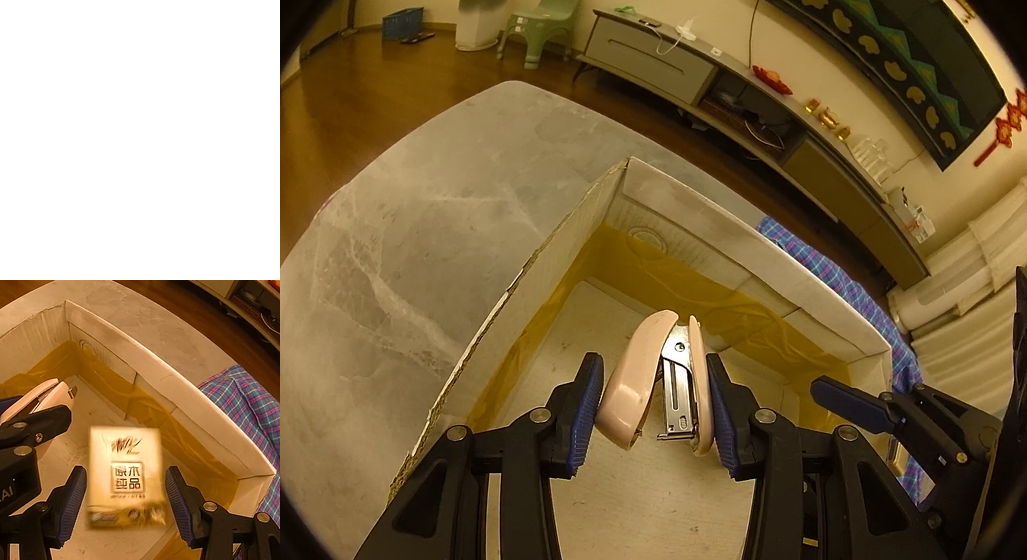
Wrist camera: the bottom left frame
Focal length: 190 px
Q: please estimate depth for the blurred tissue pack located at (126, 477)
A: About 102 mm from the camera.
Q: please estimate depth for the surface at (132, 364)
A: About 134 mm from the camera.
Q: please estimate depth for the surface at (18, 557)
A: About 139 mm from the camera.
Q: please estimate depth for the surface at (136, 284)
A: About 1136 mm from the camera.
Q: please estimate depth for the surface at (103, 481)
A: About 100 mm from the camera.
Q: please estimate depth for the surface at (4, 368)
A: About 127 mm from the camera.
